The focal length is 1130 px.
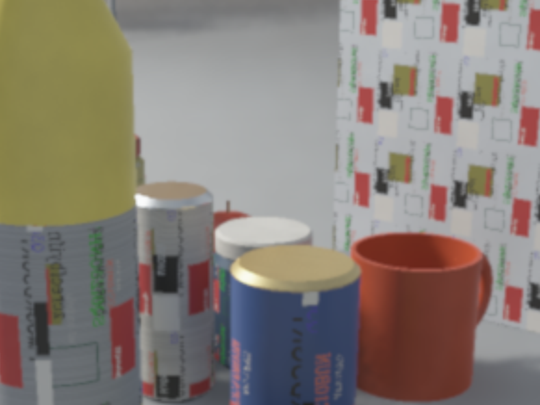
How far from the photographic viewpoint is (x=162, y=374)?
0.704 metres

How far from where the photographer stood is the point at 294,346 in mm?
616

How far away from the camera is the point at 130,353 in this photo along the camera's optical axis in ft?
1.949

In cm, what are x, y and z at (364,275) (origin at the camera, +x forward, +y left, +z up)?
(71.6, -6.0, -4.7)

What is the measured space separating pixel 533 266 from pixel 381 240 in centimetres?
13.2

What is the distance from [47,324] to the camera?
1.840 ft

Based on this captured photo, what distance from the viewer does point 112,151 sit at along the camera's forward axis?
557 mm

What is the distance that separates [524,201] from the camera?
0.823 meters

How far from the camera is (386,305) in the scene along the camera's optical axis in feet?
2.322

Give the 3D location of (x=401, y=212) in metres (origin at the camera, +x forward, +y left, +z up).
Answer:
(0.884, -0.103, -0.008)

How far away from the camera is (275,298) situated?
61.1 centimetres

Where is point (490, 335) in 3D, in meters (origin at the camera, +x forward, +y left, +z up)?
(0.833, -0.164, -0.098)

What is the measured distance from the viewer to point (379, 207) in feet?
2.934
